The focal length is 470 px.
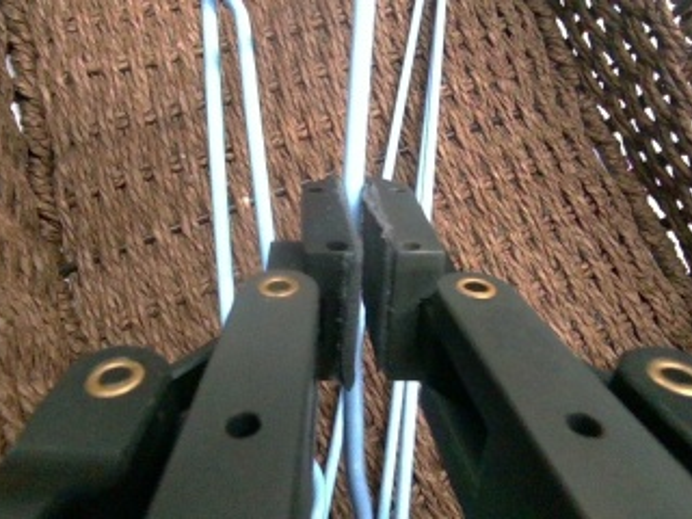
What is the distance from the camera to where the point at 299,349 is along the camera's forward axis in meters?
0.07

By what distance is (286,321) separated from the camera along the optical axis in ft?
0.23

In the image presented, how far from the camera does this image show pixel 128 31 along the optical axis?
198 millimetres

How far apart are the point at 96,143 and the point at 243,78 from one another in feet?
0.21

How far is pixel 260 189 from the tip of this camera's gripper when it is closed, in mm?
81

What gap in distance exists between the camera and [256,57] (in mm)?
206

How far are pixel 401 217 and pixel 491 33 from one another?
179 mm

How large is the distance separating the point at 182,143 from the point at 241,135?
2.4 cm

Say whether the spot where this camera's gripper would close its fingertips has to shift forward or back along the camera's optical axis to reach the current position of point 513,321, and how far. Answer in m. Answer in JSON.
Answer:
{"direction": "back", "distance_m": 0.035}

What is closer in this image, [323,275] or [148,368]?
[148,368]

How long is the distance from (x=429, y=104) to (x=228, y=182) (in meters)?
0.10

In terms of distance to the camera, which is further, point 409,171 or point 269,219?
point 409,171

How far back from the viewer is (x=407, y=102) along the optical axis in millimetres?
215

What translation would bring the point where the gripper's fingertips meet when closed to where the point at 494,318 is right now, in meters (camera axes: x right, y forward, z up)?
(0.024, -0.035, -0.014)

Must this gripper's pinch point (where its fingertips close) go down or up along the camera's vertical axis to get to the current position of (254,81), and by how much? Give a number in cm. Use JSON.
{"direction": "up", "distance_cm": 7.1}

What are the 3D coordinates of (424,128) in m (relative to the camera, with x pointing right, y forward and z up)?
(0.035, 0.214, 0.059)

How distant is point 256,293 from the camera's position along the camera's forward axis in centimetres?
7.9

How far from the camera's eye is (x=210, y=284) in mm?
180

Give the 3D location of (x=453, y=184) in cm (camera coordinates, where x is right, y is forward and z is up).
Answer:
(4.7, 21.0, 3.3)

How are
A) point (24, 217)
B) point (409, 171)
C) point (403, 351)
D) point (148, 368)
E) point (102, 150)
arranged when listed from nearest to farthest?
point (148, 368) → point (403, 351) → point (24, 217) → point (102, 150) → point (409, 171)

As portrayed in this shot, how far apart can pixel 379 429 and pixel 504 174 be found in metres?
0.12

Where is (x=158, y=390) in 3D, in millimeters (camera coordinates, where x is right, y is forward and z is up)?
(-24, 60, -17)

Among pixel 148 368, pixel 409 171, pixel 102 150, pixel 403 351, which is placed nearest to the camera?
pixel 148 368

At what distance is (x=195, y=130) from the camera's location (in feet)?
0.63

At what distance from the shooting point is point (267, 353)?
0.06m

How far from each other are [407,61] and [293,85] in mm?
53
